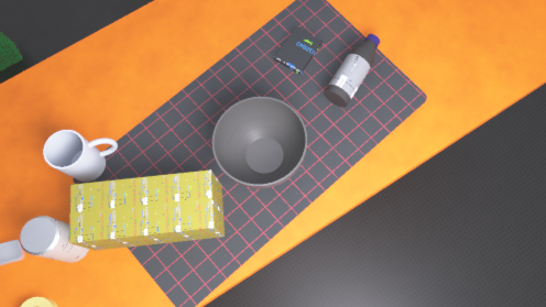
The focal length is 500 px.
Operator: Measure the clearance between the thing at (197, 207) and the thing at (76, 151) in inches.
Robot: 1.3 inches.
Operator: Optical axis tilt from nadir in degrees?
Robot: 19 degrees.
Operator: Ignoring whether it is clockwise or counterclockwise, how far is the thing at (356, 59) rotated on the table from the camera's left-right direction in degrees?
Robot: 57 degrees.
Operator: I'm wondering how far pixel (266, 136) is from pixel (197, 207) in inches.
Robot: 8.4 inches.
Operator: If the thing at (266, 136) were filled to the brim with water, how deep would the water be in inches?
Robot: 3.4 inches.
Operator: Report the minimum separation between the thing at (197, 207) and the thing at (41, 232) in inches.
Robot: 0.3 inches.
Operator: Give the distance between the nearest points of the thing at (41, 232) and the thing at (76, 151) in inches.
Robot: 3.5 inches.
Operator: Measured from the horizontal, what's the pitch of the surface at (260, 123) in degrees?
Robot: 49 degrees.
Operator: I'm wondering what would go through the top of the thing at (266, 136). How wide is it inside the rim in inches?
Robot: 6.4 inches.
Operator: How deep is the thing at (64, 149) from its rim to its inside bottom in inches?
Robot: 3.5 inches.
